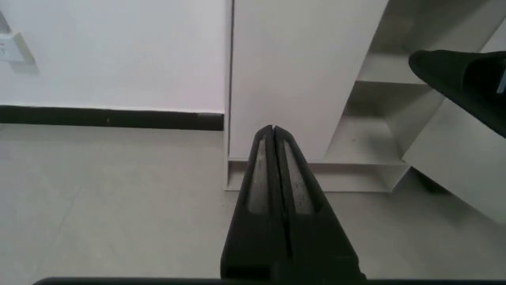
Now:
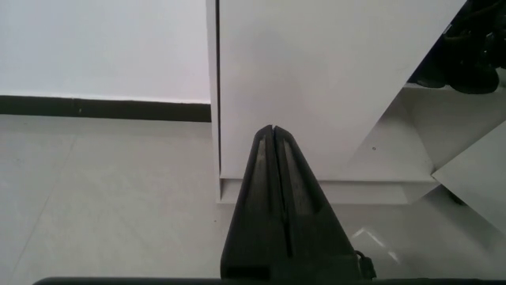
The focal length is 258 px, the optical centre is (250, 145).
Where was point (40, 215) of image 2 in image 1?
[76, 201]
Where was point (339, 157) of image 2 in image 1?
[323, 139]
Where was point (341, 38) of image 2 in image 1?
[312, 39]
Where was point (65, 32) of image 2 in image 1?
[108, 55]
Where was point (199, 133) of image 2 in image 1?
[208, 138]
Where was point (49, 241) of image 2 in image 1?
[84, 220]
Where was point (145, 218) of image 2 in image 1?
[164, 203]
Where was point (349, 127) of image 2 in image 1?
[326, 110]
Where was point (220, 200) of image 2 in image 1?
[228, 186]
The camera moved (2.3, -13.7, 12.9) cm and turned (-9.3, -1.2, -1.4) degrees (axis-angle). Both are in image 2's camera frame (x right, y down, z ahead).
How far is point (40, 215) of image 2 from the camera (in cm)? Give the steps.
In image 1: (76, 201)
Lens distortion: small
Without the rotation = (76, 201) rotated by (9.3, 1.2, 1.4) degrees = (86, 154)
Disparity in y = 154 - 215 = -61 px
Pixels from centre = 154 - 145 = 9 px
Depth = (focal length × move down - pixels from centre × move ahead) / disparity = (258 × (-13.7) - 9 × 12.9) / (-61) = (-3534.6 - 116.1) / (-61) = -3650.7 / (-61) = 59.8 cm
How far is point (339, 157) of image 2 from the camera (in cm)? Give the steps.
In image 1: (323, 139)
Lens distortion: small
Without the rotation = (323, 139) rotated by (9.3, 1.2, 1.4) degrees = (331, 98)
Disparity in y = 98 - 157 = -59 px
Pixels from centre = 98 - 145 = -47 px
Depth = (focal length × move down - pixels from centre × move ahead) / disparity = (258 × (-13.7) - (-47) × 12.9) / (-59) = (-3534.6 - (-606.3)) / (-59) = -2928.3 / (-59) = 49.6 cm
